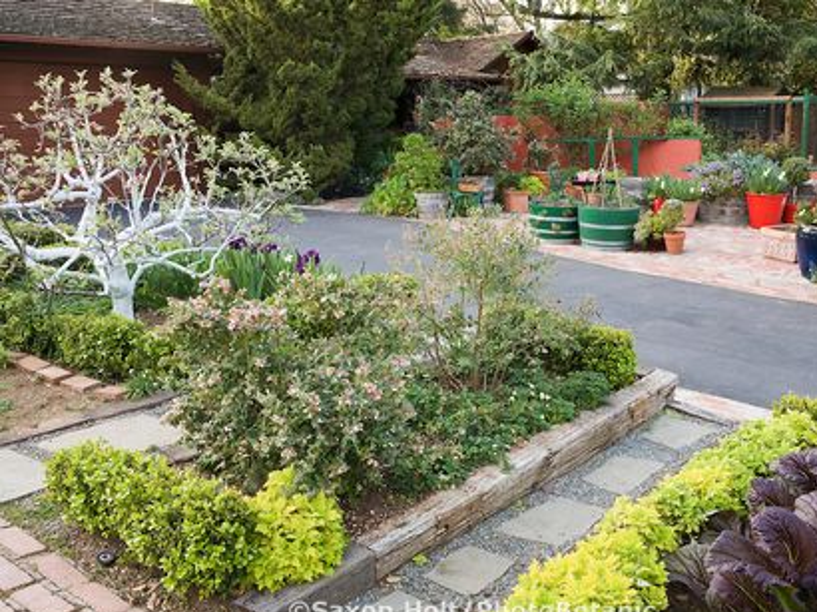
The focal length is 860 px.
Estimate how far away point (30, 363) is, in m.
5.723
